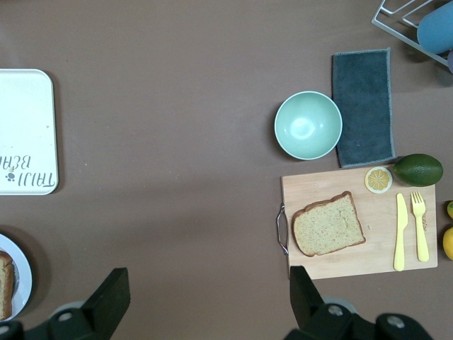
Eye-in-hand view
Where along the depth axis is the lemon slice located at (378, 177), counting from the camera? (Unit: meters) roughly 0.585 meters
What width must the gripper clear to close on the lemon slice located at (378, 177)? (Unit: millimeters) roughly 60 millimeters
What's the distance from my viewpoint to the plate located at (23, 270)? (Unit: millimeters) roughly 583 millimeters
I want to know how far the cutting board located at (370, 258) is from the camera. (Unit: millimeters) roughly 602 millimeters
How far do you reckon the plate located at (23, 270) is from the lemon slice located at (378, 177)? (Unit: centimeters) roughly 79.0 centimeters
